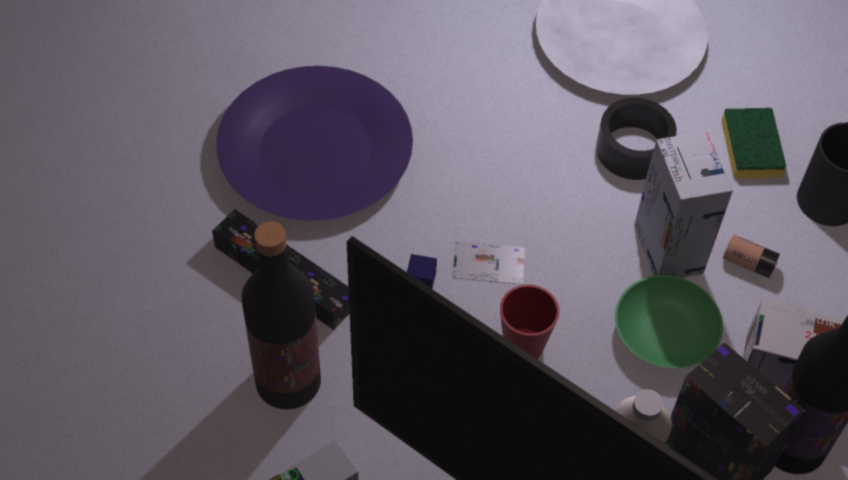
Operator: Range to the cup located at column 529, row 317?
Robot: 1.62 m
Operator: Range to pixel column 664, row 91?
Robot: 1.85 m
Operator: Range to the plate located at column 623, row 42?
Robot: 1.89 m
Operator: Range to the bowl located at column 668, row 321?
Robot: 1.65 m
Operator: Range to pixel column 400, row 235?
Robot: 1.71 m
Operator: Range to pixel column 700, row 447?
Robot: 1.50 m
